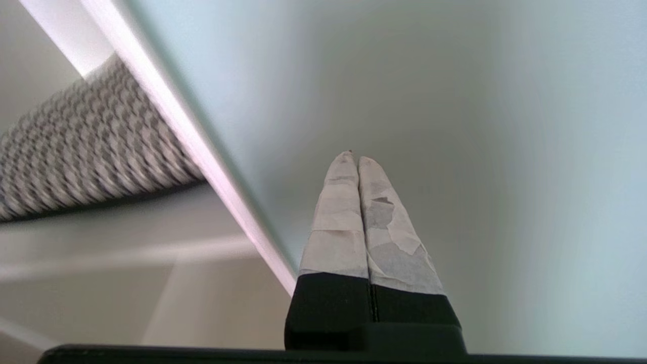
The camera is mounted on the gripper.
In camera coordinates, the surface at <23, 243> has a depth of 44 centimetres.
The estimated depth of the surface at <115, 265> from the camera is 37 centimetres.
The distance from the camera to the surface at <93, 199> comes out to 35 centimetres.
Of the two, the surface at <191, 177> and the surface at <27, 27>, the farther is the surface at <27, 27>.
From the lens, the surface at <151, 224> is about 40 centimetres away.
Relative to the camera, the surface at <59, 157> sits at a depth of 36 centimetres.
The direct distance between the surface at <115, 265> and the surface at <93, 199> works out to 8 centimetres.
